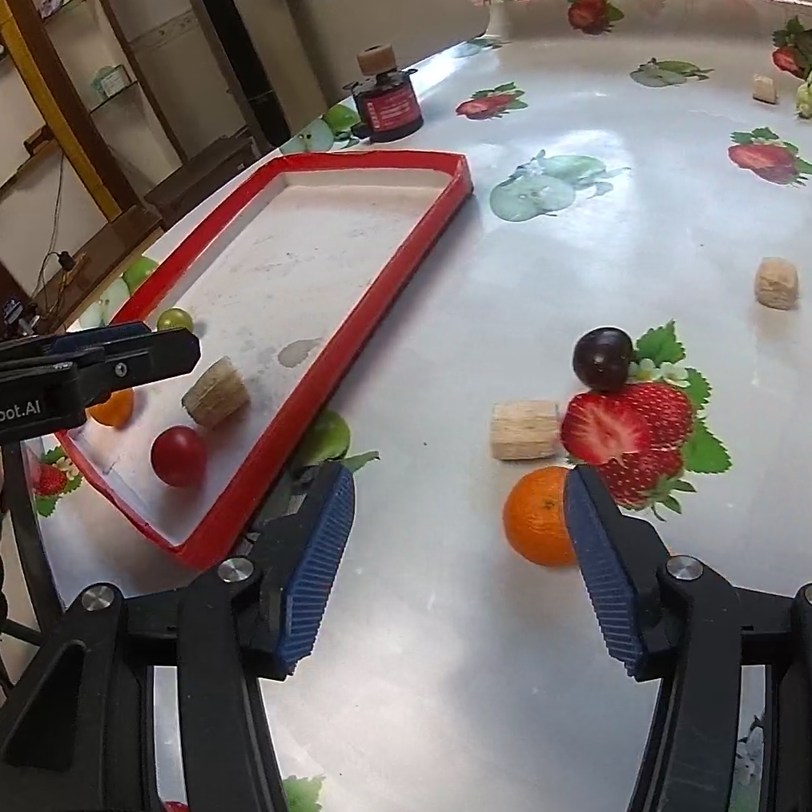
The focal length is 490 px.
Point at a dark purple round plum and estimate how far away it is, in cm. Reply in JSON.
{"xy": [600, 357], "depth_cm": 20.2}
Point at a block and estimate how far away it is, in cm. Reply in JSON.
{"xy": [524, 430], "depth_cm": 18.8}
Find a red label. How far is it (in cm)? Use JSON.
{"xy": [395, 108], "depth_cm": 41.5}
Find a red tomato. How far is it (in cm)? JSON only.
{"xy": [178, 455], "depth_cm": 21.4}
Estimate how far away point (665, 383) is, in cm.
20.9
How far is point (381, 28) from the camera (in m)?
1.605
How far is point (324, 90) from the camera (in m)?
2.010
